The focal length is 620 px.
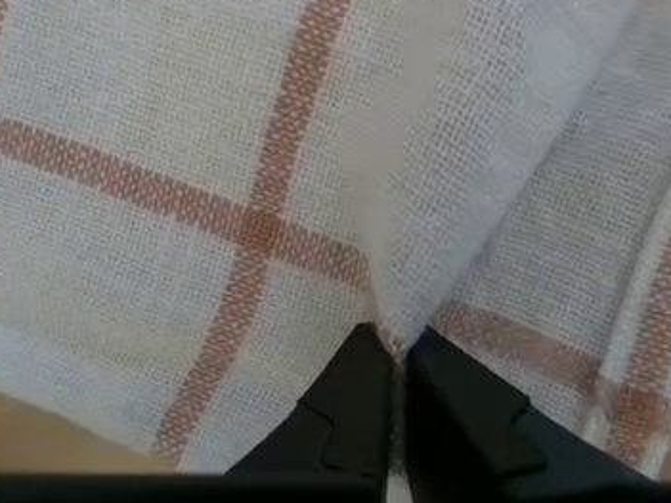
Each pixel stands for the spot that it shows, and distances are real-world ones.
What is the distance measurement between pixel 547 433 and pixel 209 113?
0.076 metres

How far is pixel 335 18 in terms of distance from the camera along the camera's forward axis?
0.104 meters

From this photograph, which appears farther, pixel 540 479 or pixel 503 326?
pixel 503 326

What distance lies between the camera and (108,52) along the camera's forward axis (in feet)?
0.362

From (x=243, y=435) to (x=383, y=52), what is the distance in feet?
0.245

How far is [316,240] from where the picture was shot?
0.111 meters

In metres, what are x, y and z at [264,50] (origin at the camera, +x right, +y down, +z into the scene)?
(-0.012, -0.035, 0.107)

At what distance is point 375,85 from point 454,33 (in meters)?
0.016

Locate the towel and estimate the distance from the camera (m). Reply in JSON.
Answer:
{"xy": [180, 146], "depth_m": 0.112}

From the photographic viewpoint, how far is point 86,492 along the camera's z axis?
0.035m

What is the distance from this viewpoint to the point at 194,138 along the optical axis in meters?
0.111

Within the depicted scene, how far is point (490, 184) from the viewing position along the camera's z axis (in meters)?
0.097

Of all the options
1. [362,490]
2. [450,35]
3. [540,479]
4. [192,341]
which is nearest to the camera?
[362,490]

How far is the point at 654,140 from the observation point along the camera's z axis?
99 millimetres

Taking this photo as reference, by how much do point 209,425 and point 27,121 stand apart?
6.8 centimetres

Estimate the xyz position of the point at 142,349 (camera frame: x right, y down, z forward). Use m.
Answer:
(-0.038, 0.019, 0.120)

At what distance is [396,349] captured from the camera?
0.093 meters

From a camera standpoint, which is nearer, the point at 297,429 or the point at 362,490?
the point at 362,490
